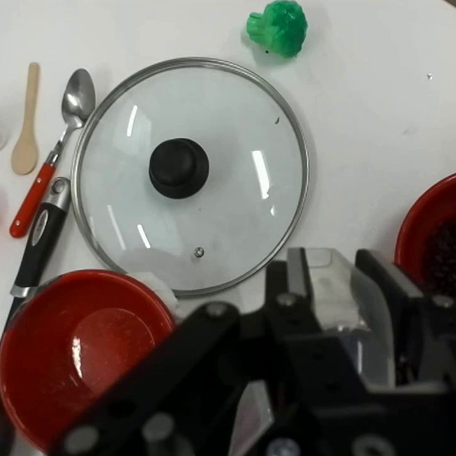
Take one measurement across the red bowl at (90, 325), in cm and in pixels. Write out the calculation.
Real size ≈ 16.0 cm
Edges: (4, 406), (137, 281)
Apparent size = √((137 − 4)² + (406 − 281)²) = 183 px
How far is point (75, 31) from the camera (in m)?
0.53
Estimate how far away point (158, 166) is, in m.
0.44
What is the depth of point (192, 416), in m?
0.10
